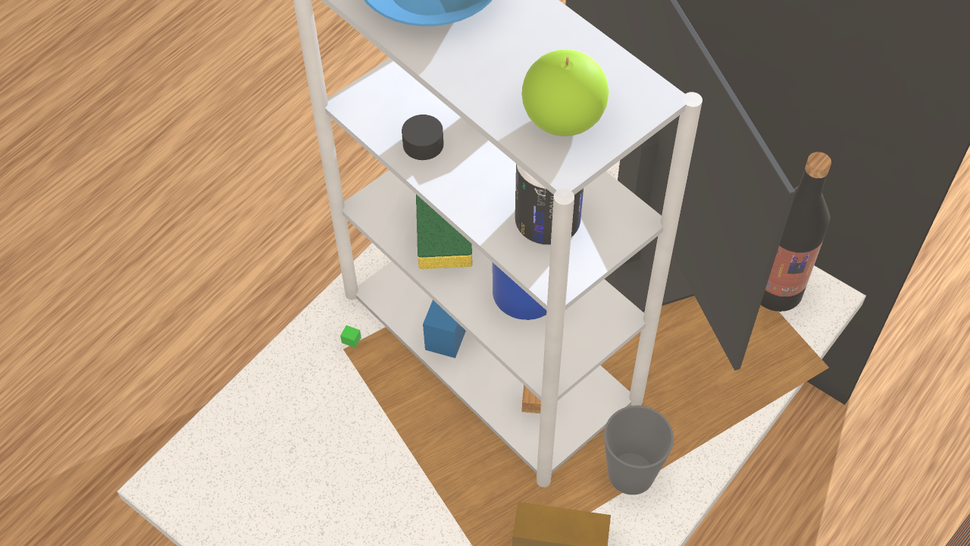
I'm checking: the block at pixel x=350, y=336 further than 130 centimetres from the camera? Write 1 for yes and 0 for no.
1
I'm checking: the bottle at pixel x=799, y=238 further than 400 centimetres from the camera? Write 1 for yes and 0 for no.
0
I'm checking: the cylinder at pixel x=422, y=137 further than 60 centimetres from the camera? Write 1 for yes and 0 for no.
1
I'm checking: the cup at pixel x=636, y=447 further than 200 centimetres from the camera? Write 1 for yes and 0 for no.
0
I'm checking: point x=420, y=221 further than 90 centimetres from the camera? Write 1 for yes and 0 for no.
1
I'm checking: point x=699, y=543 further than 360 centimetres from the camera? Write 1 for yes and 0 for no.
0
